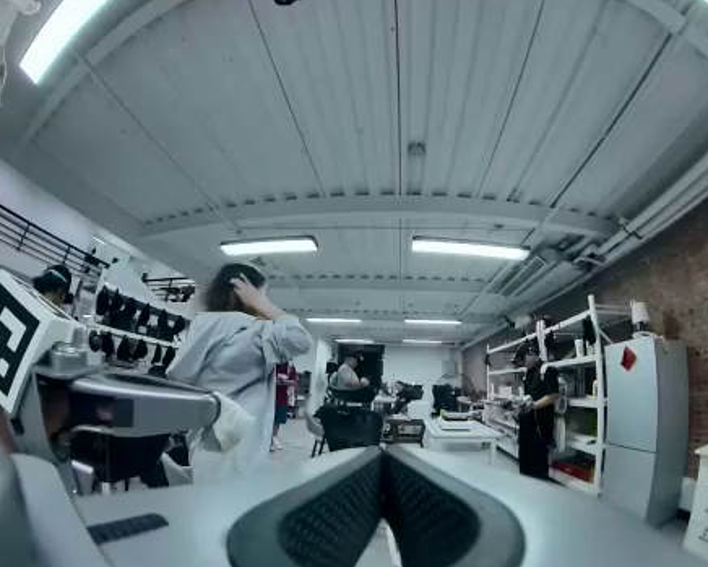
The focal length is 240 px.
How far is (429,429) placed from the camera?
187.1 cm

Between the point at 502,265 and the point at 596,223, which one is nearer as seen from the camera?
the point at 596,223

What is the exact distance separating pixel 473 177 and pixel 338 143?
3.780 ft

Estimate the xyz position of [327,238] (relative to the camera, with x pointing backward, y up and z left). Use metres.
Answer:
(-3.143, 0.578, 0.340)

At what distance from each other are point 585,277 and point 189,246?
5.468m

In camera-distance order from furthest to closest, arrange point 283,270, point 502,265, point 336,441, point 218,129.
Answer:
point 283,270, point 502,265, point 218,129, point 336,441

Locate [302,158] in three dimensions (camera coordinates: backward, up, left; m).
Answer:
(-2.013, 1.055, 0.439)

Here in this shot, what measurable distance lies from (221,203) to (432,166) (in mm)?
2194

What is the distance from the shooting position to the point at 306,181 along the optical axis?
225.5cm

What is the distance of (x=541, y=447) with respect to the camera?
5.308 feet

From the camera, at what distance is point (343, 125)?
1.694 m

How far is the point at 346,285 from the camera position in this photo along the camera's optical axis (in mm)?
4157

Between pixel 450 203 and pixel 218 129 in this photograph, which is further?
pixel 450 203

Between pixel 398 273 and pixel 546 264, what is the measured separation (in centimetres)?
215.0

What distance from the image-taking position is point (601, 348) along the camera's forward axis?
57.34 inches

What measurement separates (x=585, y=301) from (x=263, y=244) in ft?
12.956

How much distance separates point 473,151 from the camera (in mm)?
1709

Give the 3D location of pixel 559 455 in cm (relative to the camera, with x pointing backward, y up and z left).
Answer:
(-187.0, -201.4, -247.4)

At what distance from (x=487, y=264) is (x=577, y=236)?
4.144 ft

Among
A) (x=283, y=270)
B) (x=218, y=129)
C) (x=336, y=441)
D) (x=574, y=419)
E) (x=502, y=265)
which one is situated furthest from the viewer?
(x=283, y=270)

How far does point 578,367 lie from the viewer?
2.209 metres

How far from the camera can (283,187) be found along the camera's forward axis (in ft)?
7.733

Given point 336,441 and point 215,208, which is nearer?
point 336,441
